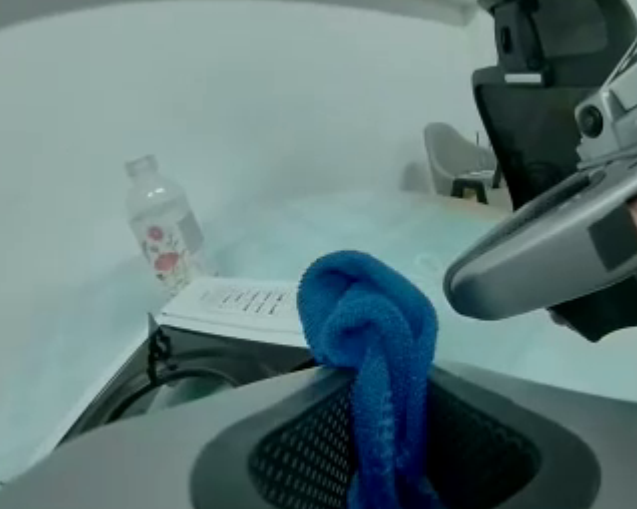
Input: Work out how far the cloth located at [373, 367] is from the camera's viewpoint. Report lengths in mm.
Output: 95 millimetres
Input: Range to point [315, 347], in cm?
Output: 10.9 centimetres
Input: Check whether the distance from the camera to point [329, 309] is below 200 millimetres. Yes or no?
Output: yes
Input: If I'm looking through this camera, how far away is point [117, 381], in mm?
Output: 247 millimetres
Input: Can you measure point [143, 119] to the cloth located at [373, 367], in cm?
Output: 78.1 centimetres
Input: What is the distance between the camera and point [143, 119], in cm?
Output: 64.3 centimetres
